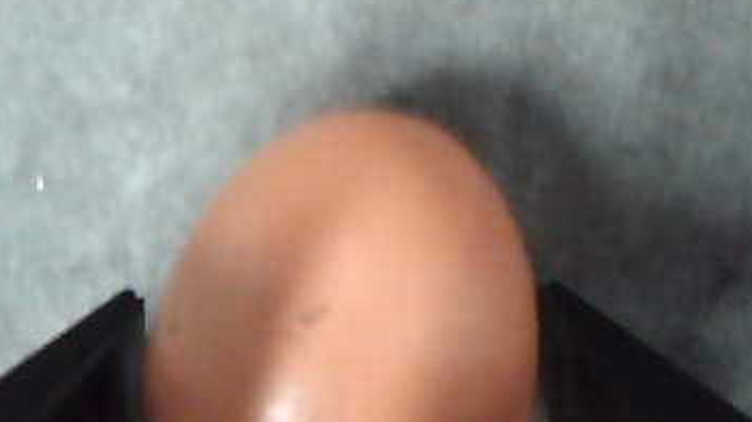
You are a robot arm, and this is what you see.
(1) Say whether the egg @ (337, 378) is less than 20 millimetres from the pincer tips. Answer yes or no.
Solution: No.
